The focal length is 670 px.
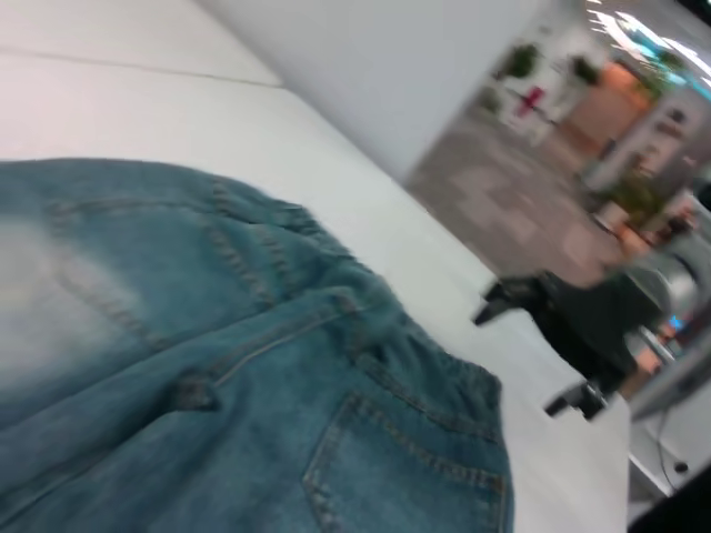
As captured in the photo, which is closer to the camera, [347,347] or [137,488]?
[137,488]

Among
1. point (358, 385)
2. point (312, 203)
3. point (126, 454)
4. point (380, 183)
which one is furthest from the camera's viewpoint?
point (380, 183)

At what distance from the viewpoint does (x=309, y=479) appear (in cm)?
34.3

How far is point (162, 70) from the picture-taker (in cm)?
67.4

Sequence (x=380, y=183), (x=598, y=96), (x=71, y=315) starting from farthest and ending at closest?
(x=598, y=96)
(x=380, y=183)
(x=71, y=315)

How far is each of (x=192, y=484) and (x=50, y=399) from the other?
6.7 centimetres

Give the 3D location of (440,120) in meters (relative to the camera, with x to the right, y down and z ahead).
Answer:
(0.121, -0.196, 0.889)

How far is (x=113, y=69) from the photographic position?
601 mm

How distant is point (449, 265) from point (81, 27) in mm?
446

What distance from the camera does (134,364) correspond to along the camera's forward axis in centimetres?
29.1

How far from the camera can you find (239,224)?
471mm

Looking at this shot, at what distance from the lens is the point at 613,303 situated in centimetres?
52.4

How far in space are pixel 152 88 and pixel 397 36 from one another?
38.1cm

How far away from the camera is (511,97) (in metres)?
5.311

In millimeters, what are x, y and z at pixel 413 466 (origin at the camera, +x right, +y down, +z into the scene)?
(39, 117, 404)

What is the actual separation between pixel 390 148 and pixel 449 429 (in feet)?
1.800

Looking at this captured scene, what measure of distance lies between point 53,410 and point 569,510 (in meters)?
0.406

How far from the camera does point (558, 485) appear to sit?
53.2cm

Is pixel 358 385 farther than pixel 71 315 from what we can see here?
Yes

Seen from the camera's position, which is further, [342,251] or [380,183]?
[380,183]

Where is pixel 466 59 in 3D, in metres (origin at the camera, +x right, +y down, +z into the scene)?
(0.148, -0.266, 0.858)

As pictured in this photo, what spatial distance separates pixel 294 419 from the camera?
37.0cm

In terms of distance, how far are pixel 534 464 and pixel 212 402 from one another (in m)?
0.325
